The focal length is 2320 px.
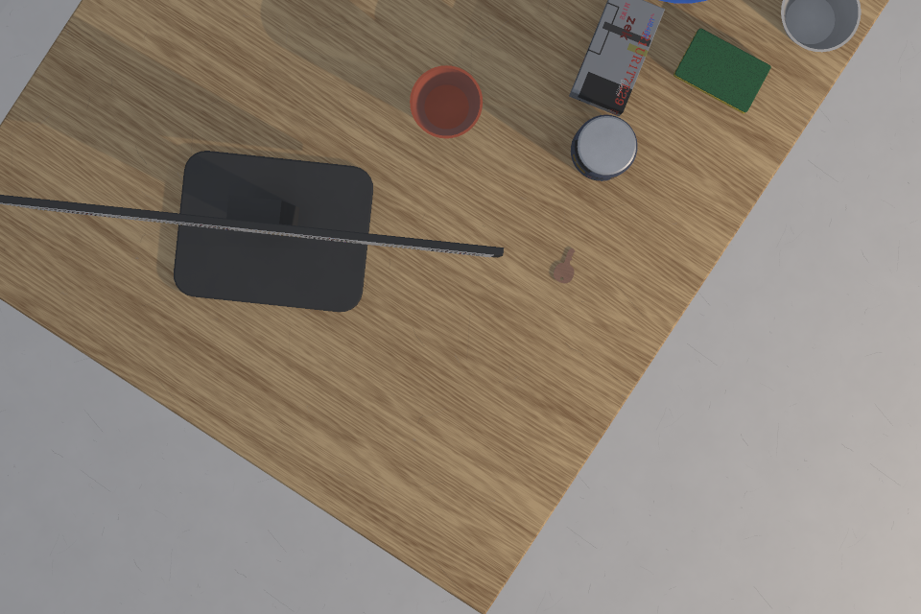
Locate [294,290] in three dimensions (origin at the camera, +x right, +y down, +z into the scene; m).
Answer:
(-0.192, -0.019, 2.683)

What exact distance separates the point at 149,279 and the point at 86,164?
0.498 ft

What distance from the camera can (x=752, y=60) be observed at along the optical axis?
2664 millimetres

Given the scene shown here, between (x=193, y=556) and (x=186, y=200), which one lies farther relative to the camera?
(x=193, y=556)

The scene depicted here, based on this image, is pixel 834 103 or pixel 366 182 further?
pixel 834 103

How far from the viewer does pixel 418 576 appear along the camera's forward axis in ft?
11.38

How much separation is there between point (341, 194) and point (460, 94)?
181 mm

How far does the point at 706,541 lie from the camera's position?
11.380 ft

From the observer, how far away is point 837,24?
2675 mm

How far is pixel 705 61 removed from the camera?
8.741ft

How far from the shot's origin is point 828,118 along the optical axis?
11.349 feet

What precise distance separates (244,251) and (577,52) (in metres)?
0.45

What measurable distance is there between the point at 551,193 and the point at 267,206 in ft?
1.36

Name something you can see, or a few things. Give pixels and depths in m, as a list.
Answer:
- box [616,54]: 2.616 m
- key [565,269]: 2.690 m

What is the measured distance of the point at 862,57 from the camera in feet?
11.35

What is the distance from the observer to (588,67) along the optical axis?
8.583ft

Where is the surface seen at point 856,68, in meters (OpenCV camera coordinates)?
(0.590, -0.355, 3.458)
